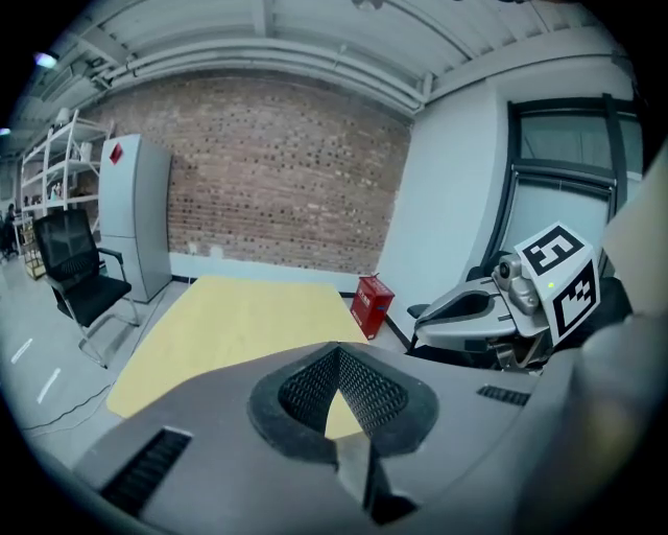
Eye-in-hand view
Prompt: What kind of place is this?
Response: It is an indoor room like a workshop or lab, with a brick wall, white walls and exposed pipes along the ceiling.

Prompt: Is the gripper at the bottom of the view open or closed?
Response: It looks partly open, with its dark textured fingers meeting at the far end and a gap between them nearer the camera.

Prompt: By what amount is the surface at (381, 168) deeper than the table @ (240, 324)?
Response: 125 cm

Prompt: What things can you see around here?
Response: There is a pale yellow tabletop, a black office chair, a tall grey cabinet, white shelving, a red box, and another gripper with black-and-white markers on it.

